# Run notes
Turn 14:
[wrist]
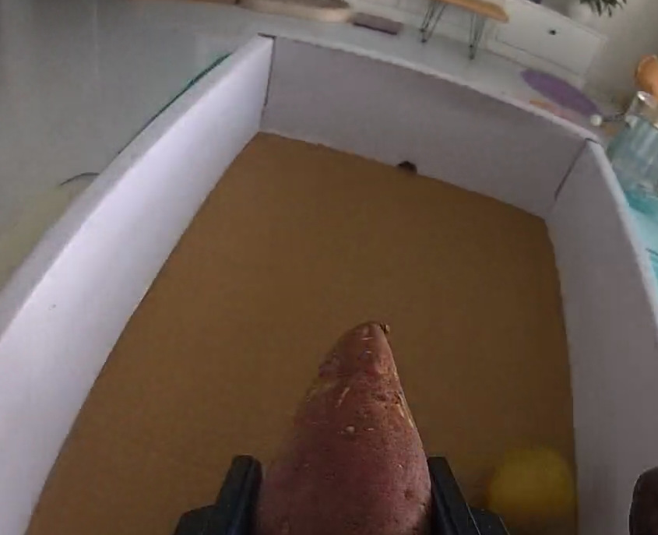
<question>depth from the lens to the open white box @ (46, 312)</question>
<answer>Its depth is about 0.167 metres.</answer>
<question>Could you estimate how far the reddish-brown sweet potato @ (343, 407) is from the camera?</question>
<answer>I'd say 0.100 metres.</answer>
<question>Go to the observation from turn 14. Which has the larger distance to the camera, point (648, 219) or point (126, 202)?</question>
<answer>Point (648, 219) is further away.</answer>
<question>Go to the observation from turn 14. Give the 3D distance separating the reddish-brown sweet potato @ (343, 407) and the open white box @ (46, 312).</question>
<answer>The distance is about 0.134 metres.</answer>
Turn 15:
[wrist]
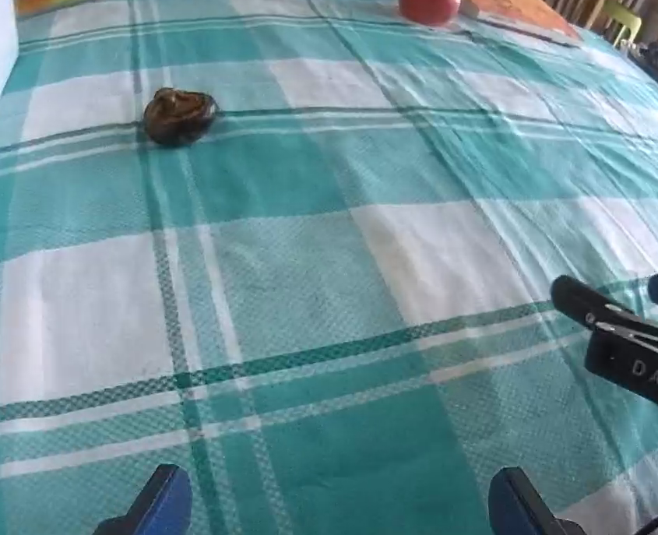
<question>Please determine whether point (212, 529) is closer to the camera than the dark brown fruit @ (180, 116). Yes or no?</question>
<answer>yes</answer>
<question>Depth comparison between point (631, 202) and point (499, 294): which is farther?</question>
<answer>Point (631, 202), it's more distant.</answer>
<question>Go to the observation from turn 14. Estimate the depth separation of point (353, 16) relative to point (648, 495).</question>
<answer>By about 2.285 metres.</answer>
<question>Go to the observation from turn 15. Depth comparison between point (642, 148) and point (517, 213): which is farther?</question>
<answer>I think point (642, 148).</answer>
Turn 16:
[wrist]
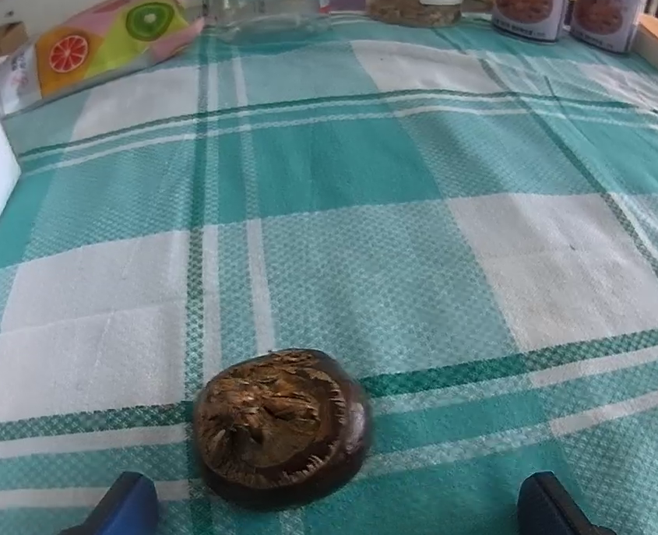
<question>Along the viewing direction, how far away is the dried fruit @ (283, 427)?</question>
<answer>0.096 metres from the camera.</answer>
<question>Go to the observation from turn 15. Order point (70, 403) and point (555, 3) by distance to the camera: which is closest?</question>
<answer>Point (70, 403) sits closer.</answer>
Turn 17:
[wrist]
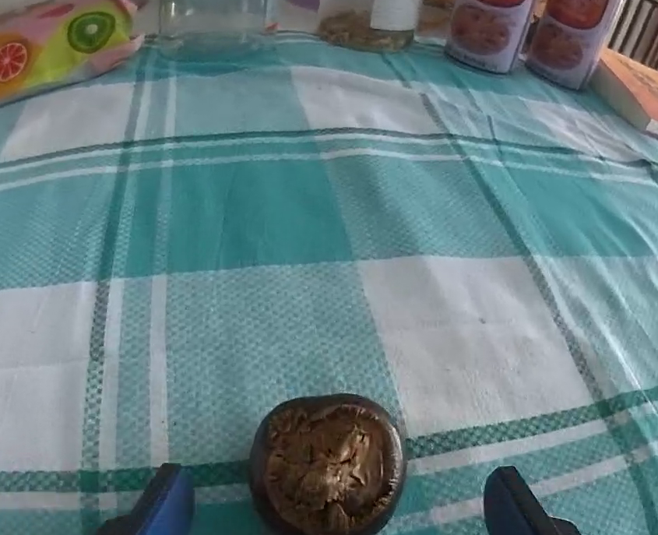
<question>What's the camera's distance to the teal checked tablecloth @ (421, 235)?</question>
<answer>0.203 metres, roughly.</answer>
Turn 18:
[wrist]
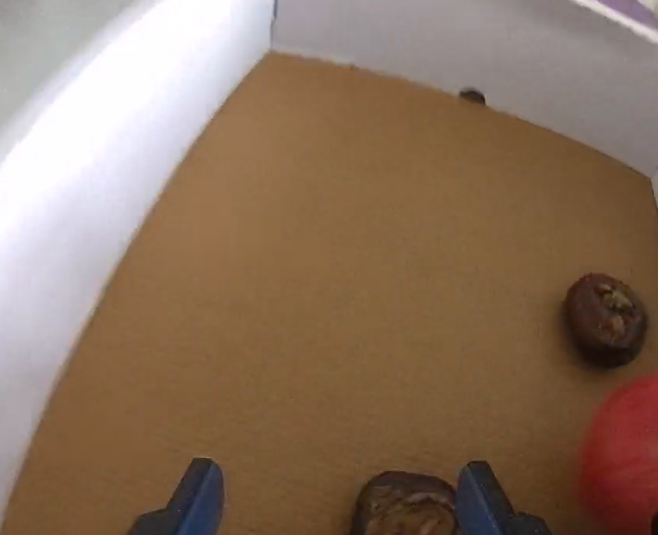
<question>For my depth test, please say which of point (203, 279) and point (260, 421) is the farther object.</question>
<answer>I'd go with point (203, 279).</answer>
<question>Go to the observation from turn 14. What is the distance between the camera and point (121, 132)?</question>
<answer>Estimated at 1.421 metres.</answer>
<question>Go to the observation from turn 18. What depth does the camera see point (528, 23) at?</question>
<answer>0.249 metres from the camera.</answer>
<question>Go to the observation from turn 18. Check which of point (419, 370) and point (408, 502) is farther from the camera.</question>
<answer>Point (419, 370) is the farther one.</answer>
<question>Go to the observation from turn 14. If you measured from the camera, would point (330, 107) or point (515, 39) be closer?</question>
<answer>Point (330, 107), I think.</answer>
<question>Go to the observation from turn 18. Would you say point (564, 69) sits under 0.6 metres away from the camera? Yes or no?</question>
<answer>yes</answer>
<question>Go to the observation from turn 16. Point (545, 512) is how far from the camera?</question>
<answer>The camera is 0.085 metres from point (545, 512).</answer>
